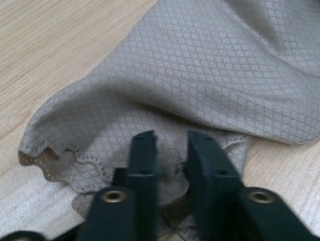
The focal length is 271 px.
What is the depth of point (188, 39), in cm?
11.1
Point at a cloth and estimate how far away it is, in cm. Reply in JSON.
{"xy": [229, 69], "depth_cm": 10.5}
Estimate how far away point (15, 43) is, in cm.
14.2
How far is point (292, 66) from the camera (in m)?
0.111
